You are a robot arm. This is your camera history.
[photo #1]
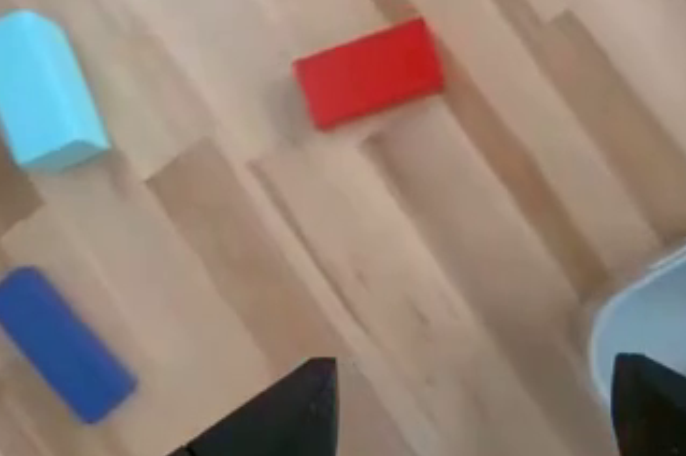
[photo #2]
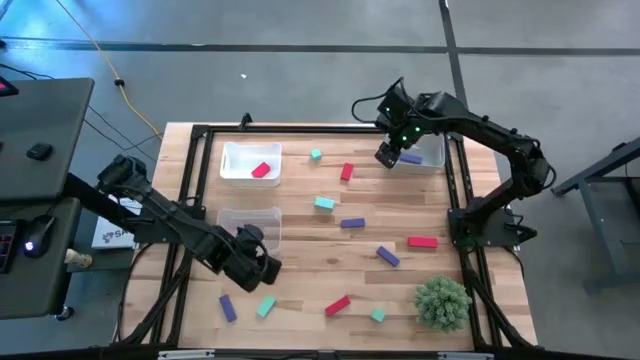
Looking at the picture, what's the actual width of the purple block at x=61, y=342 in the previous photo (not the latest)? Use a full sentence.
A gripper closing on the purple block at x=61, y=342 in the previous photo (not the latest) needs an opening of about 2.8 cm.
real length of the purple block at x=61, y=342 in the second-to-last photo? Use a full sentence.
Physically, the purple block at x=61, y=342 in the second-to-last photo is about 7.8 cm in length.
